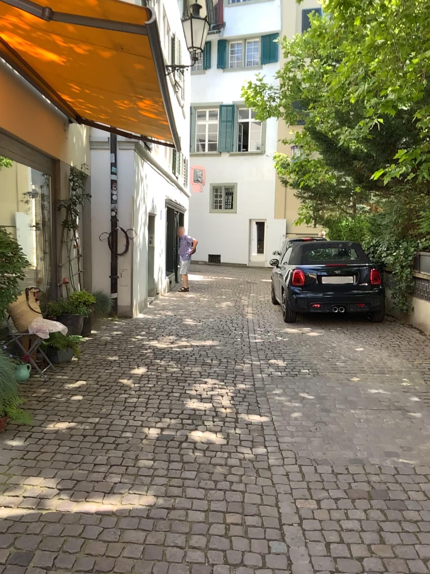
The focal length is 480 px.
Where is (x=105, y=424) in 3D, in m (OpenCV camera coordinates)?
(-0.83, 1.04, 3.58)

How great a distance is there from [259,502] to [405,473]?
974 millimetres

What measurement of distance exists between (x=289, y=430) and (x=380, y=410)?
91 cm

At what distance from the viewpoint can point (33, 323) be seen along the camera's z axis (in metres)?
4.38

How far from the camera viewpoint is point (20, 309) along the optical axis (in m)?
4.20

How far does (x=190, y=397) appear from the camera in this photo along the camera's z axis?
14.0 feet

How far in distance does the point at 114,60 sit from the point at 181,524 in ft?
10.8

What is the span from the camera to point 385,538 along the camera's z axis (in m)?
2.34

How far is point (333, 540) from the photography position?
7.62 feet

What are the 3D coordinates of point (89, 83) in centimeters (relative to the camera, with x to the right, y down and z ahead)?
(-120, -192, 454)

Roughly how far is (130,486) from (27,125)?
12.5 ft

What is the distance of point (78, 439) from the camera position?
130 inches

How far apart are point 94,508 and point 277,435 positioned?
4.94 ft

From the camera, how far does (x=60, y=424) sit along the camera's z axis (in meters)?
3.54

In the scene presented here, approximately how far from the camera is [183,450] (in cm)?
321

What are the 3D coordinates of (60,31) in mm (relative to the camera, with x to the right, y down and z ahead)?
(-1083, -1768, 3334)

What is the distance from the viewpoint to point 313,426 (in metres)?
3.68
